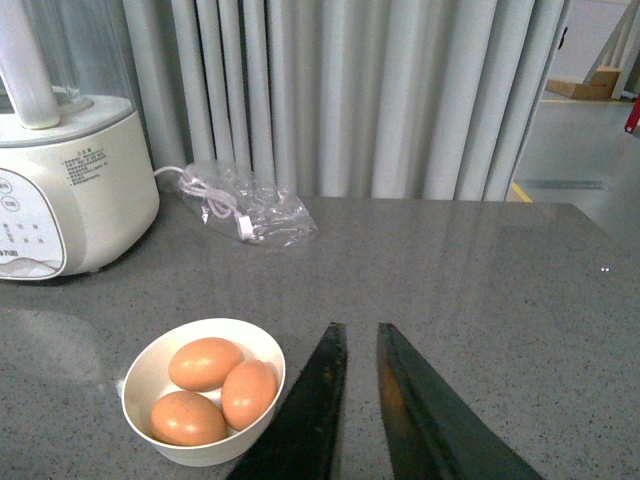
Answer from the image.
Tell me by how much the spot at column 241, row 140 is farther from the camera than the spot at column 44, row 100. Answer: ~24.5 cm
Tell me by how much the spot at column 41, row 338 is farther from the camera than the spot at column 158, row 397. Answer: ~7.4 cm
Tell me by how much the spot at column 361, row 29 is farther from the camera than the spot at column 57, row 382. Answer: ~20.7 cm
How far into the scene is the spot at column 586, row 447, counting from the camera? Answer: ~30.3 cm
